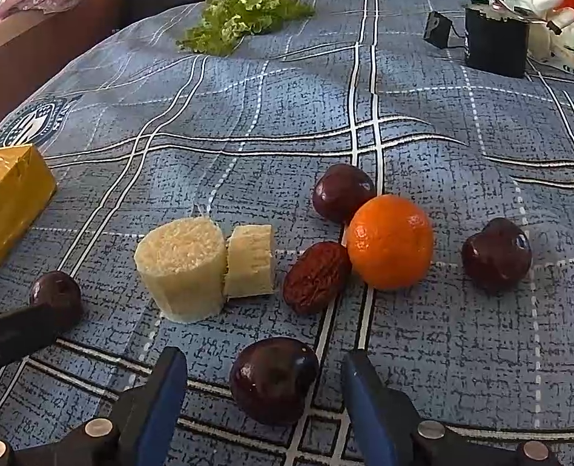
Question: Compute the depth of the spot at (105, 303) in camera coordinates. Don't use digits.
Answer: sixteen centimetres

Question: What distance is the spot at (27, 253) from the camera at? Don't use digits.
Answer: twenty centimetres

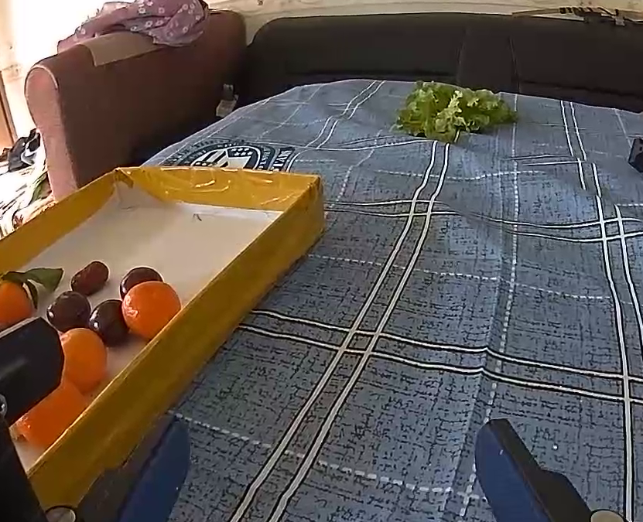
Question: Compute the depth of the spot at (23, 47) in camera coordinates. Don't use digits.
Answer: two hundred forty-seven centimetres

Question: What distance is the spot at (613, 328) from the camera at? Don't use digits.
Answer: twenty-four centimetres

